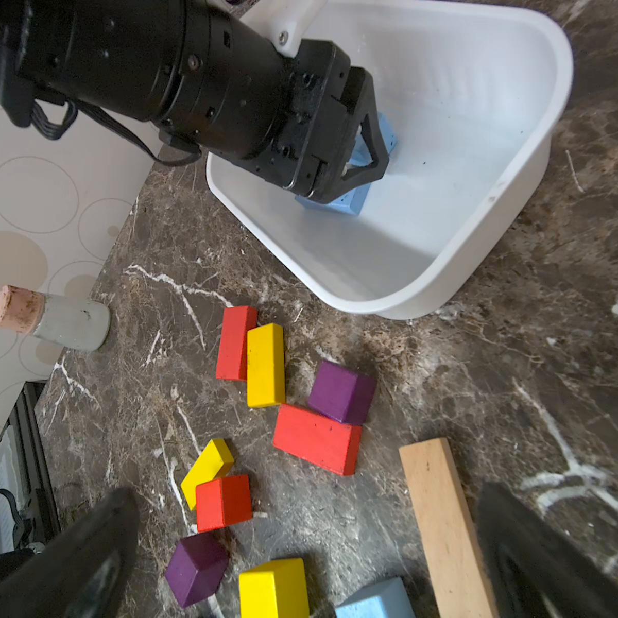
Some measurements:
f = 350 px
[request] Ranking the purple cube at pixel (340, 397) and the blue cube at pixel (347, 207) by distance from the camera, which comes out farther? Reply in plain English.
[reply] When the purple cube at pixel (340, 397) and the blue cube at pixel (347, 207) are compared by camera distance, the farther is the blue cube.
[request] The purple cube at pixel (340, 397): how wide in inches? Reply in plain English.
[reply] The purple cube at pixel (340, 397) has a width of 1.5 in.
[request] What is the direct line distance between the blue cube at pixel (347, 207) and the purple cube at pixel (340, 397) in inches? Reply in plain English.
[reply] In the real scene, the blue cube at pixel (347, 207) and the purple cube at pixel (340, 397) are separated by 5.2 in, point to point.
